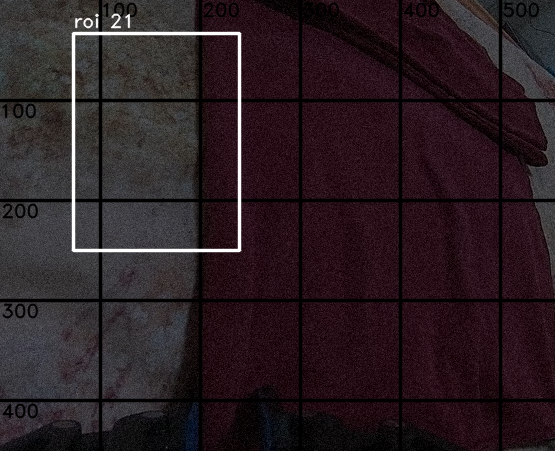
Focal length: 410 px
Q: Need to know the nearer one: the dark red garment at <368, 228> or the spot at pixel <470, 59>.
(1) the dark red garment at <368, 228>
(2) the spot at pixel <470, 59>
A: (1) the dark red garment at <368, 228>
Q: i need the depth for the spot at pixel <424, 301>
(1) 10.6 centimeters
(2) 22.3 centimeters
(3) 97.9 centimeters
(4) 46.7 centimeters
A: (2) 22.3 centimeters
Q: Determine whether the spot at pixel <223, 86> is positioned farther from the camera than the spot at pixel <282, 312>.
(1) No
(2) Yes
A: (2) Yes
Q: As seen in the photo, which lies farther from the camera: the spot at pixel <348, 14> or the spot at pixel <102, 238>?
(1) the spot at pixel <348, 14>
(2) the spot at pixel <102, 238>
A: (1) the spot at pixel <348, 14>
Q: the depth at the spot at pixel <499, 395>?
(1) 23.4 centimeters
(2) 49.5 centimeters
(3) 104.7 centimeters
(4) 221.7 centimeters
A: (1) 23.4 centimeters
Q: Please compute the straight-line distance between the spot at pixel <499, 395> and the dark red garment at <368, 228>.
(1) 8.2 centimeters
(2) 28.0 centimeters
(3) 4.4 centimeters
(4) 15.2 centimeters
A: (4) 15.2 centimeters
